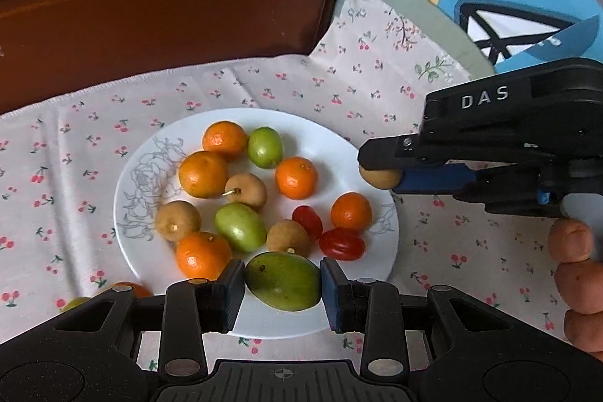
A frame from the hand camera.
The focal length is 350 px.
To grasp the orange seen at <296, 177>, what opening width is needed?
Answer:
About 3.1 centimeters
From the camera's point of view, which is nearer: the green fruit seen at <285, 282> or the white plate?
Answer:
The green fruit
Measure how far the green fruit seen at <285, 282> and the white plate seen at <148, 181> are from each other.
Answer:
About 14.8 centimeters
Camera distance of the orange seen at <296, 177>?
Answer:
About 24.7 centimeters
